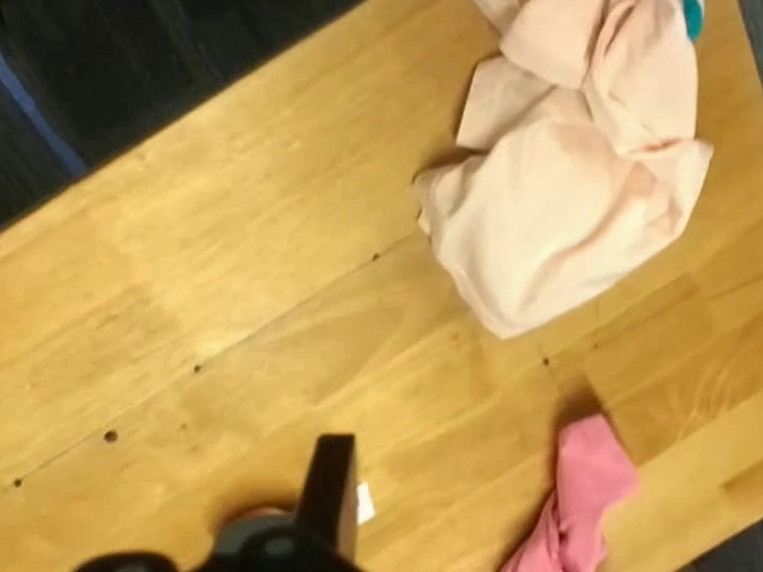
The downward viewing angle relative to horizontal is 63°.
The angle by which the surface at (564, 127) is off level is 18°.
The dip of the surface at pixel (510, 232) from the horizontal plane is 12°.
